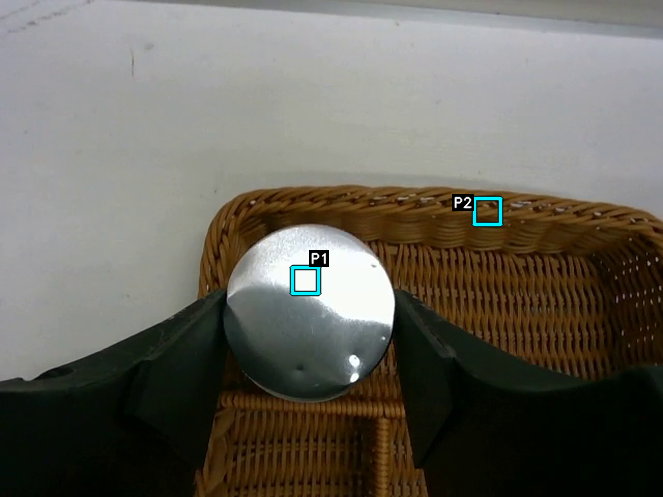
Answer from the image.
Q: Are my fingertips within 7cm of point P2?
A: No.
